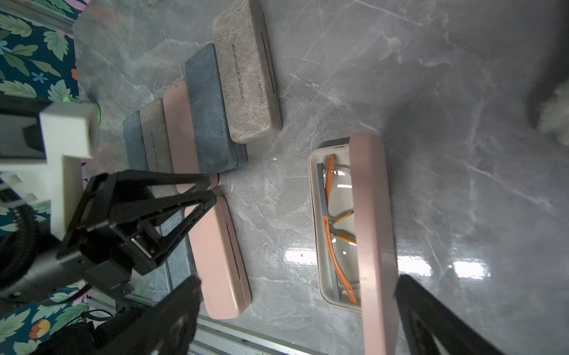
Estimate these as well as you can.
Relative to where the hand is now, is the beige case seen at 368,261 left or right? I'd say right.
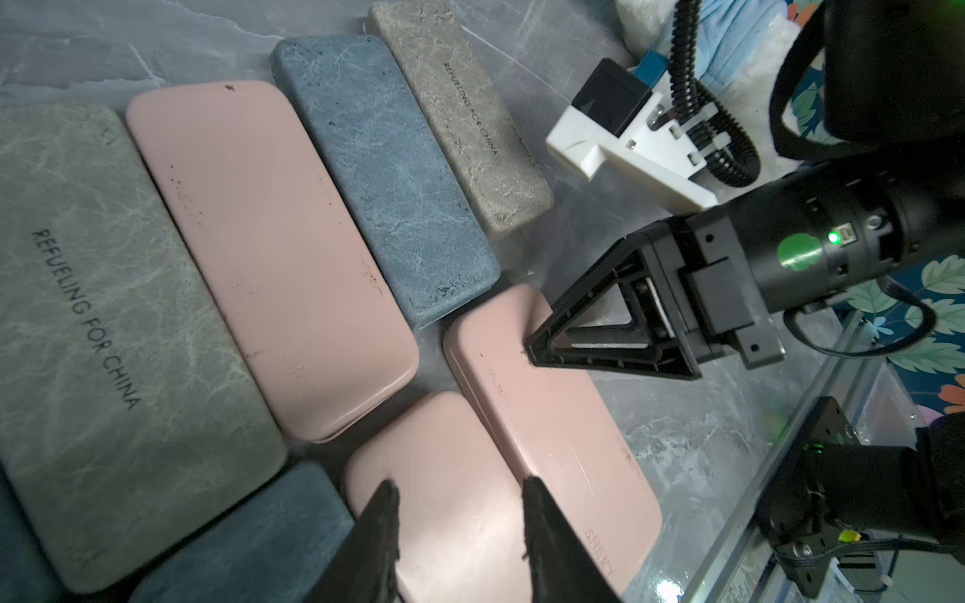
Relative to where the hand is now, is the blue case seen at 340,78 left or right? I'd say left.
